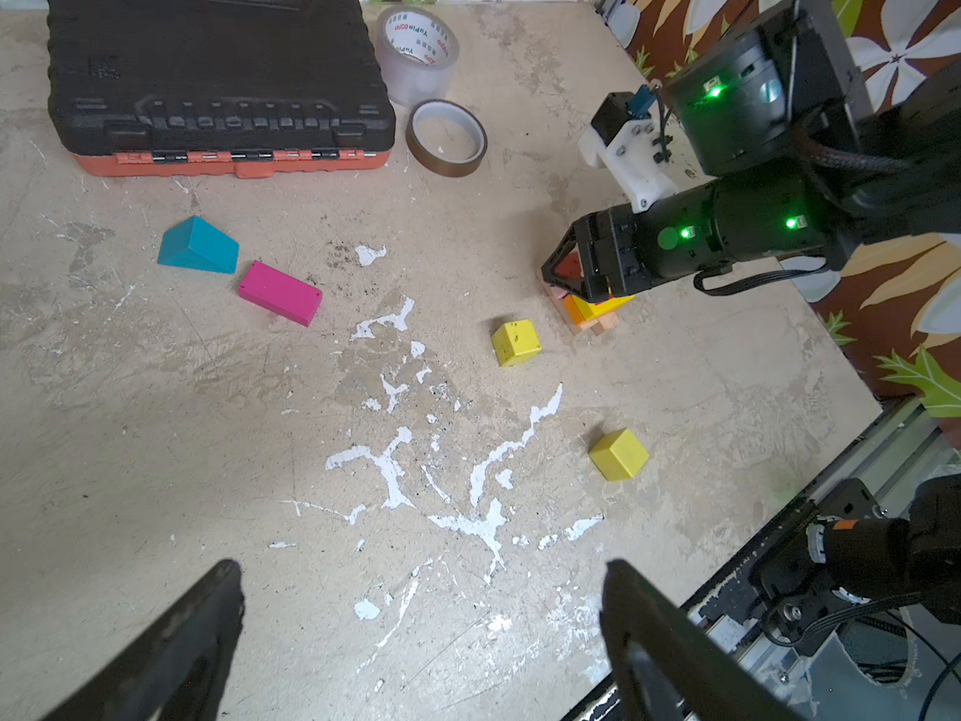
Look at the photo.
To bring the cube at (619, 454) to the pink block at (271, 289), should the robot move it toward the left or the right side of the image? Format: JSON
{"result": "left"}
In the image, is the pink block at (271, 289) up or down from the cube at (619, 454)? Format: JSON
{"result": "up"}
